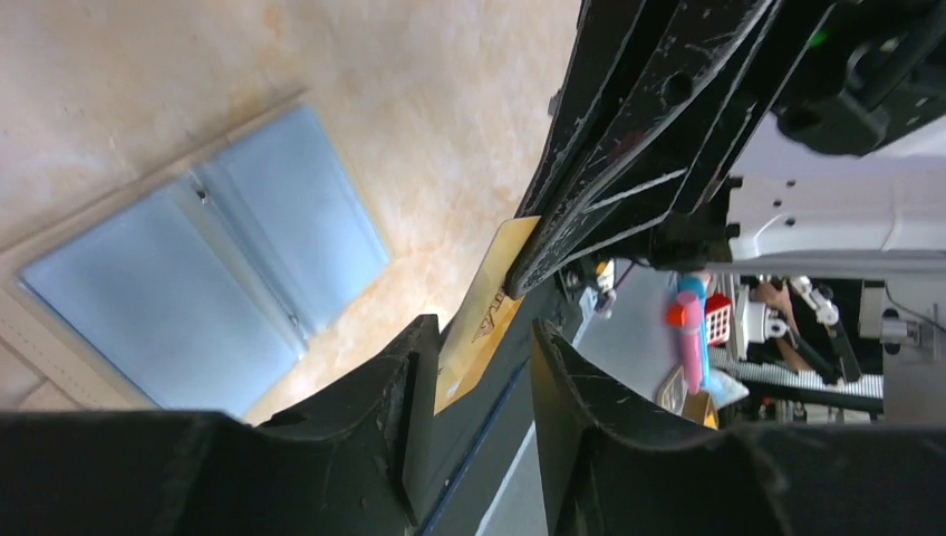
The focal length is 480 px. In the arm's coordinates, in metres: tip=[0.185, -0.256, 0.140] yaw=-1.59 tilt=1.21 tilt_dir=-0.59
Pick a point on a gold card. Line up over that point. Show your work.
Gold card: pixel (484, 317)
Spot straight below the gripper: (262, 315)
Offset right in the picture ≈ 0.017 m
Offset up in the picture ≈ 0.003 m
Picture right, in the arm's axes = (cos(yaw), sin(yaw)) = (cos(-1.59), sin(-1.59)) = (-0.019, -1.000)
Picture up, in the arm's axes = (-sin(yaw), cos(yaw)) = (1.000, -0.019)
Move = offset right × picture right + offset up × picture up = 0.017 × (-0.019, -1.000) + 0.003 × (1.000, -0.019) = (0.003, -0.017) m
New position = tip + move = (0.185, -0.256) + (0.003, -0.017) = (0.188, -0.273) m
Distance to move = √(0.003² + (-0.017)²) = 0.017 m
Already lined up (within 0.02 m)? 0.017 < 0.02, so yes
